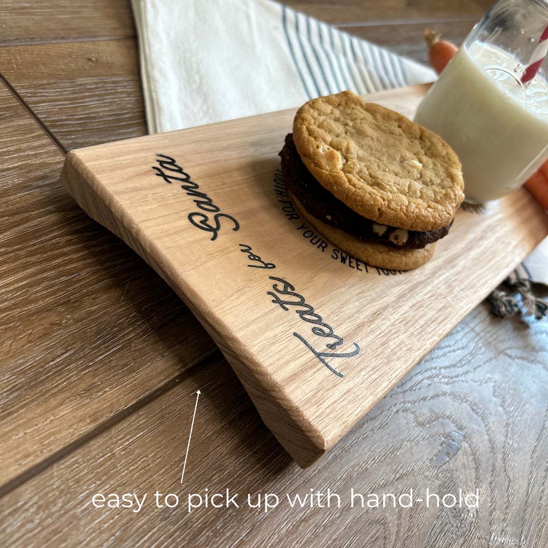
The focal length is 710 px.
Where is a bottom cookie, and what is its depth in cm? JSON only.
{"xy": [370, 248], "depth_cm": 31.2}
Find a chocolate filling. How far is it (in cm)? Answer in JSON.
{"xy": [341, 210], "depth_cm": 30.2}
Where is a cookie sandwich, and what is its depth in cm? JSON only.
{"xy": [371, 180], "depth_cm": 29.9}
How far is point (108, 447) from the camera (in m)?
0.239
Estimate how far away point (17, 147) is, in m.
0.303
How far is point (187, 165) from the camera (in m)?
0.306
